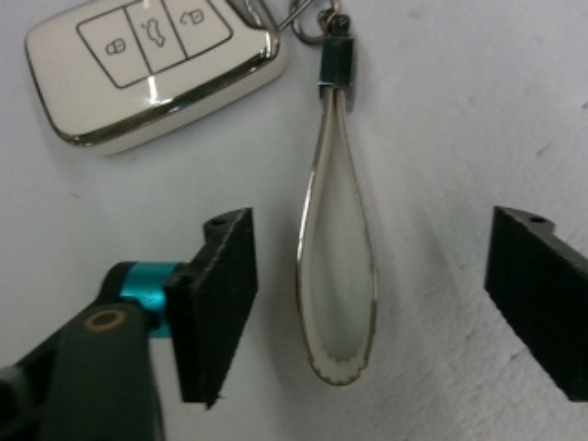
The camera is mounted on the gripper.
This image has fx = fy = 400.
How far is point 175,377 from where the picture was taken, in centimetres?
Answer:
Approx. 10.2 cm.
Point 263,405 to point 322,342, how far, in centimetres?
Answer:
Approx. 2.4 cm.
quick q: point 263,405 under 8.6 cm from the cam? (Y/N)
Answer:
N.
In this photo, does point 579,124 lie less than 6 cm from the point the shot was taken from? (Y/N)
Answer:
N.
